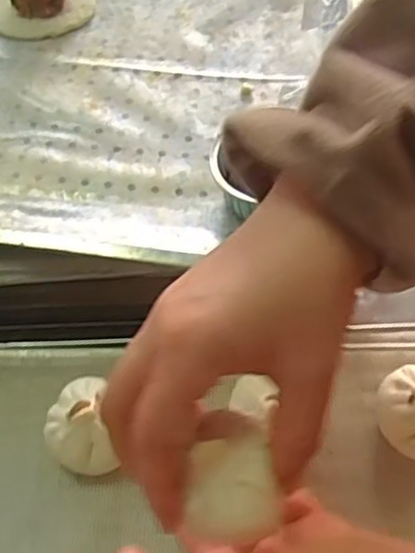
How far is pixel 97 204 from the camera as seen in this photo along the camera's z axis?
0.44 meters

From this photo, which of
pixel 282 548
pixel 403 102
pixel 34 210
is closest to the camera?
pixel 403 102

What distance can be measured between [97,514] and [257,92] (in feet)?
1.07

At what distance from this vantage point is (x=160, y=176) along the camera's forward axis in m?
0.46

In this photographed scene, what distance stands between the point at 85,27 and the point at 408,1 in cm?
34.0

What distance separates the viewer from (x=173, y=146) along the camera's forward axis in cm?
47.3

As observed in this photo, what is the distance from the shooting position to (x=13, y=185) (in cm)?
44.6

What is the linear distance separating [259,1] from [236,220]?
0.763 feet

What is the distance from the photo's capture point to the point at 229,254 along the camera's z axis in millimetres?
264

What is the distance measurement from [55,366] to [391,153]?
268 mm

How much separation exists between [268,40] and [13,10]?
8.47 inches

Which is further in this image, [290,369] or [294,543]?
[294,543]

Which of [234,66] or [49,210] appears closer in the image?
[49,210]

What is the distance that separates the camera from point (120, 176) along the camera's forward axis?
457 mm

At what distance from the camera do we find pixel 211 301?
24.6 cm

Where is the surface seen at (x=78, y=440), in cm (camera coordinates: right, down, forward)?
(-7.6, 9.6, 37.2)

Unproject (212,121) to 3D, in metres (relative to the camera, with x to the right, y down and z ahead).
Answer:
(0.003, -0.118, 0.488)

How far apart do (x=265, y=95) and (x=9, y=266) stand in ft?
0.78

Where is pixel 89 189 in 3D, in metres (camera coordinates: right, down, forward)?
(-0.085, -0.062, 0.450)

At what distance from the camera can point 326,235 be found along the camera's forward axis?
0.816ft

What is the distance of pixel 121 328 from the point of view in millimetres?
493

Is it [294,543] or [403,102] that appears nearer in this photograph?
[403,102]

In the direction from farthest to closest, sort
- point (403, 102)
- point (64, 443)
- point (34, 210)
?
point (34, 210)
point (64, 443)
point (403, 102)
